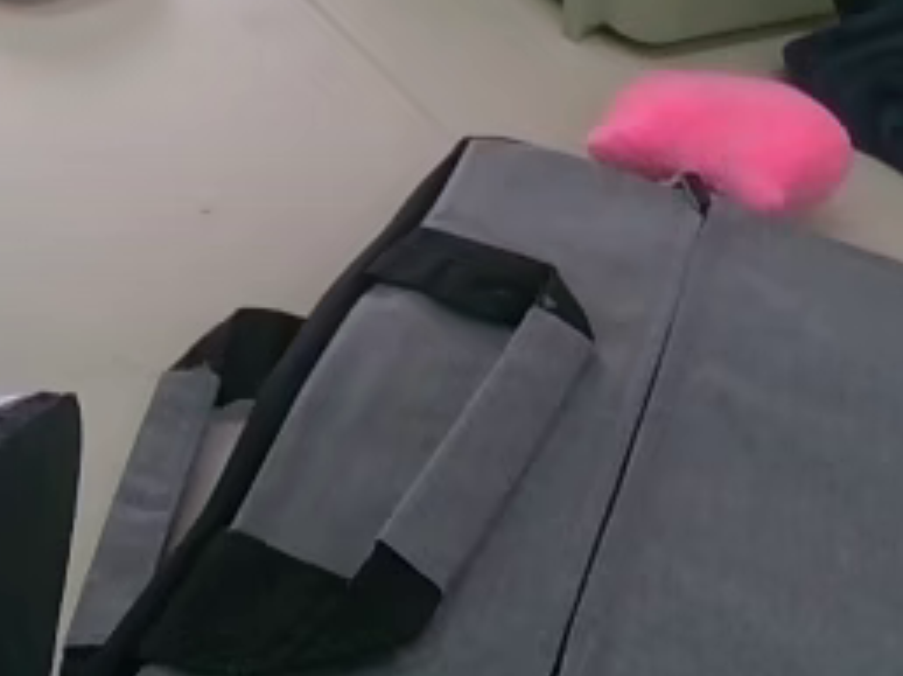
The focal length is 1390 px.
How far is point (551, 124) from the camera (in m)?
0.576
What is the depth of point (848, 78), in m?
0.623
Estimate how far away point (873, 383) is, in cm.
41.0
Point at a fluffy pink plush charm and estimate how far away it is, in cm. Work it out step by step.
Location: (754, 138)
Edge pixels: (618, 101), (843, 167)
Apparent size = √((843 − 618)² + (167 − 101)²) = 234 px
True size ≈ 8.8 cm
Distance from the camera = focal length × true size / apparent size = 1390 × 8.8 / 234 = 52.3 cm
